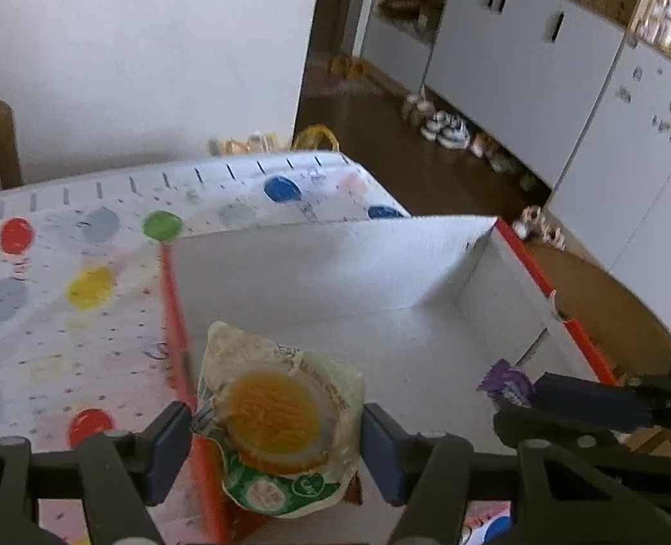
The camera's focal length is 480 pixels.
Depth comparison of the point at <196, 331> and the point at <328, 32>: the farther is the point at <328, 32>.
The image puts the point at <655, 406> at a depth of 0.18 m.
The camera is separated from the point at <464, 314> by 0.45 m.
